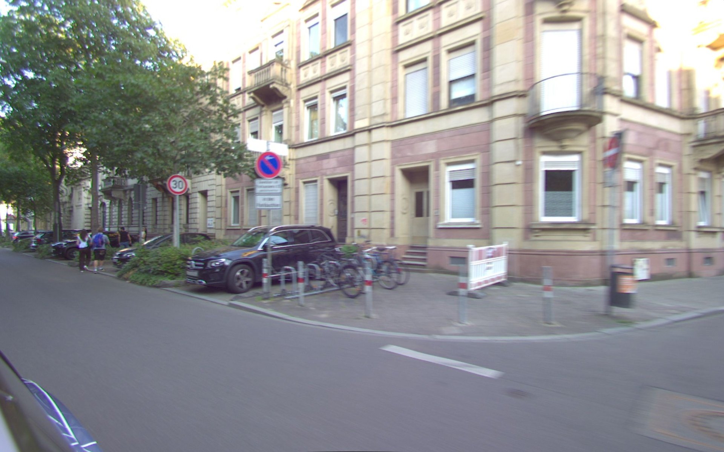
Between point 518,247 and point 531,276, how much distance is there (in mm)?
817

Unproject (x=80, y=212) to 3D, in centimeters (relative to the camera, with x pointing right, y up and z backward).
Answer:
(-3091, 135, -4208)

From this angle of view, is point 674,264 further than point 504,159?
Yes

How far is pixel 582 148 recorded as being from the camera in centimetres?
1000

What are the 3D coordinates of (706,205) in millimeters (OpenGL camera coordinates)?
(12130, 658, -13021)

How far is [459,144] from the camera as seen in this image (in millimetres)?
11603

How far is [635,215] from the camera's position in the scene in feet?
37.4

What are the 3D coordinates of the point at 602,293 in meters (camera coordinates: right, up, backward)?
(5.78, -1.57, -8.84)

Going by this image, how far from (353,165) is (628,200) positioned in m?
8.90

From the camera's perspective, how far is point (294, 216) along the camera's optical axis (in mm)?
16969

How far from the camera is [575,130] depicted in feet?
31.6

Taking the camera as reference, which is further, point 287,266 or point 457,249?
point 457,249

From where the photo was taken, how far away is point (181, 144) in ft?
32.9

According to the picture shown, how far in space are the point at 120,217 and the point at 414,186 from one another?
30550mm

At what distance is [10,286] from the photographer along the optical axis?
10.7 metres

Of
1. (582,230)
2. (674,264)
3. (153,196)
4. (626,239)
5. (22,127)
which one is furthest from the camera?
(153,196)

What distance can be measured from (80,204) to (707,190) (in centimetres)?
5132

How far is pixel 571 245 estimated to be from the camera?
9.81m

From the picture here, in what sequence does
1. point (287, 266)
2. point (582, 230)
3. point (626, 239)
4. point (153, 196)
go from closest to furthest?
point (287, 266) → point (582, 230) → point (626, 239) → point (153, 196)

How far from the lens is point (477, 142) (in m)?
11.2

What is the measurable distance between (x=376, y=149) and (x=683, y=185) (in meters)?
10.1

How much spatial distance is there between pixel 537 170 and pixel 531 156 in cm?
39

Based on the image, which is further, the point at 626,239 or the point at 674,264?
the point at 674,264
